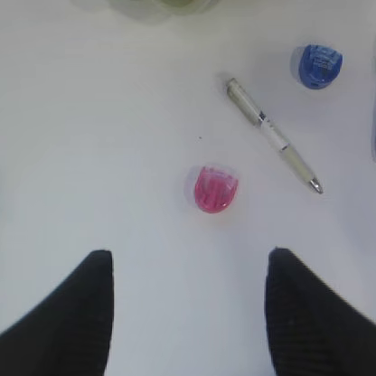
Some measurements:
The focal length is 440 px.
- pixel x=310, y=68 or pixel x=302, y=359 nearer to camera
- pixel x=302, y=359
- Pixel x=310, y=68 from the pink pencil sharpener at x=214, y=189, distance?
- 149 millimetres
- What's the depth of pixel x=29, y=131 in this frame?
- 422 millimetres
